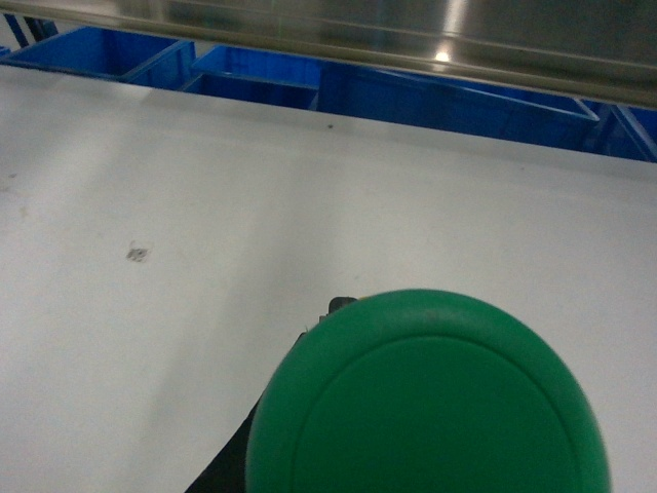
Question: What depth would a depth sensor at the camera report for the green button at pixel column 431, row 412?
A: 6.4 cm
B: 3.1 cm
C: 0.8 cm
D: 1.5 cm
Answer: A

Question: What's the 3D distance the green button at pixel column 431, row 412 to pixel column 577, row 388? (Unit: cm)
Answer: 2.6 cm

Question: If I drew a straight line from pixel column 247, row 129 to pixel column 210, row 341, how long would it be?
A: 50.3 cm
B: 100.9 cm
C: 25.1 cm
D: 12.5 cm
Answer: C

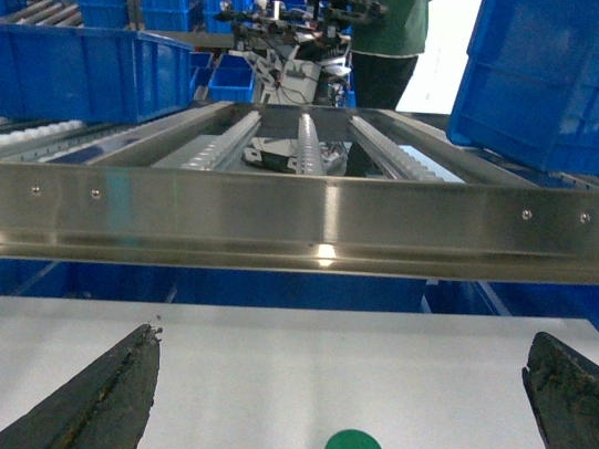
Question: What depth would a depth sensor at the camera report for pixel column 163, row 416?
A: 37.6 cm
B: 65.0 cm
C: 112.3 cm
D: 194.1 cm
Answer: A

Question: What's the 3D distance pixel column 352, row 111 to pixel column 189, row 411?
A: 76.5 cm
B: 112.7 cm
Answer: B

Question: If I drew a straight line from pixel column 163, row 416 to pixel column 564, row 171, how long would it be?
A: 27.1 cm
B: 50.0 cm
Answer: B

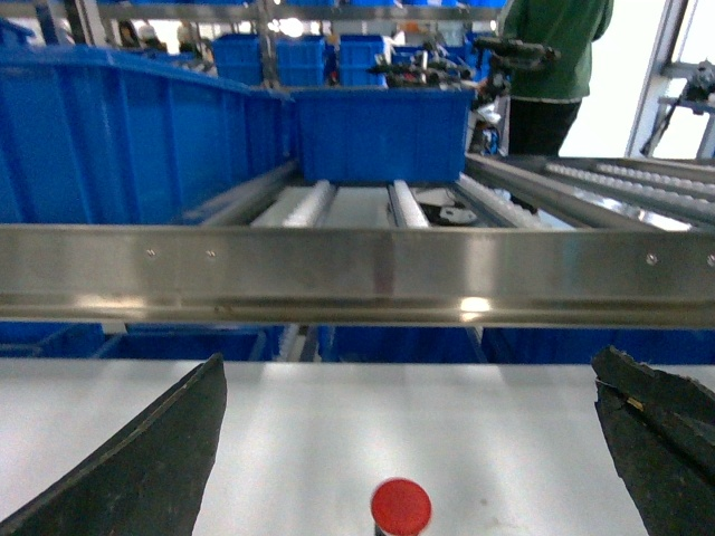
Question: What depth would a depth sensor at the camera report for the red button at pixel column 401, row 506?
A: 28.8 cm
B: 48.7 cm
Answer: A

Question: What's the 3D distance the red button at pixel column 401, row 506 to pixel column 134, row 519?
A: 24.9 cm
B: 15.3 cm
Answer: A

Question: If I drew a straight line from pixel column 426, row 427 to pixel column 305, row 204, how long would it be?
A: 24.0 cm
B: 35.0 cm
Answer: B

